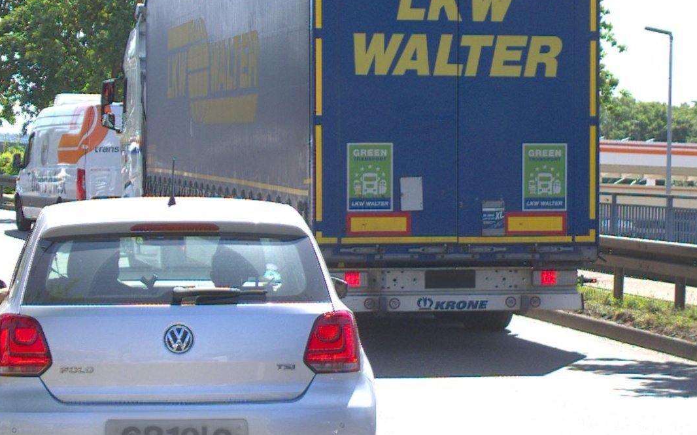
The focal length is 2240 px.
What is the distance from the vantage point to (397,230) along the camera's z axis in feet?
62.8

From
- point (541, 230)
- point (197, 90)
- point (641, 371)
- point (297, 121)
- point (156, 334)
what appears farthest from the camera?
point (197, 90)

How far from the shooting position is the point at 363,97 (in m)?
19.1

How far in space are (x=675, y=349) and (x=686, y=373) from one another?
6.60 ft

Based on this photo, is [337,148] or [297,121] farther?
[297,121]

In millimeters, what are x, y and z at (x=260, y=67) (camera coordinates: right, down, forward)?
(-895, -1520, 22865)

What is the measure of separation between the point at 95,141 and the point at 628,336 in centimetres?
2225

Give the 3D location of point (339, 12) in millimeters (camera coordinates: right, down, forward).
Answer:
(-80, -1731, 18997)

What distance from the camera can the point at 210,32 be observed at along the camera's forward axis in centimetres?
2744

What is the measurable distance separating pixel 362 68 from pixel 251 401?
10.5 meters

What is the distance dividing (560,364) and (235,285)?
10.3m

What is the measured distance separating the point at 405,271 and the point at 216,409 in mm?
14367

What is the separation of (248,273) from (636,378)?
28.8 ft

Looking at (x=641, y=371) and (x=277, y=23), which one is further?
(x=277, y=23)

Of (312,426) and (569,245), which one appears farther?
(569,245)

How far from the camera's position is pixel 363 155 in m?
19.1

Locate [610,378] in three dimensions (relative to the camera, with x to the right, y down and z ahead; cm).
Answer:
(202, 124, 1744)

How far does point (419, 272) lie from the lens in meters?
24.0

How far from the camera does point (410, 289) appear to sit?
64.0 feet

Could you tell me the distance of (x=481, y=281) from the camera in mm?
19546

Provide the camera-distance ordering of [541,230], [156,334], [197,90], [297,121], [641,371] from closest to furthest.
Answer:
[156,334]
[641,371]
[541,230]
[297,121]
[197,90]

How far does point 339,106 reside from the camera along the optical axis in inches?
749

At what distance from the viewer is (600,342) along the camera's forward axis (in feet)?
68.2
